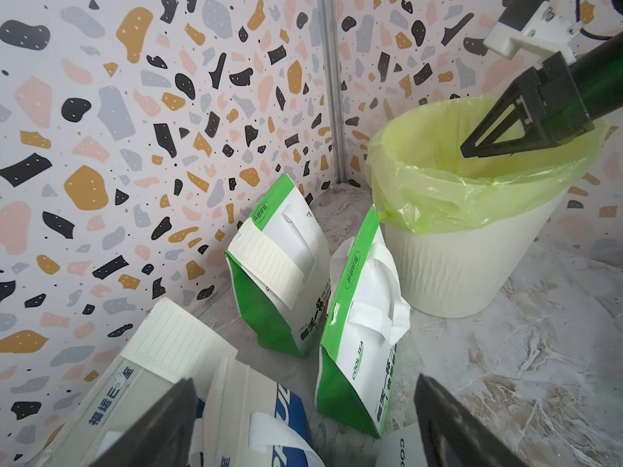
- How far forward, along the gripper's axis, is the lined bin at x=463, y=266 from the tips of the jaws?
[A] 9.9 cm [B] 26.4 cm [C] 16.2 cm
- B
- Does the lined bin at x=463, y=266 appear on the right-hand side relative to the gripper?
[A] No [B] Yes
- B
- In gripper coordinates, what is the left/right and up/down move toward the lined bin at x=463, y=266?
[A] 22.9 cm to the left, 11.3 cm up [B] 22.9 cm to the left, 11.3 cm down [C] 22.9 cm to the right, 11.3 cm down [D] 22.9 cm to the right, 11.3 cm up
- C
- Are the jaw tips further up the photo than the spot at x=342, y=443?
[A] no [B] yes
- B
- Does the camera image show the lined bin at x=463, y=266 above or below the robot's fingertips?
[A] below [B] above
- B
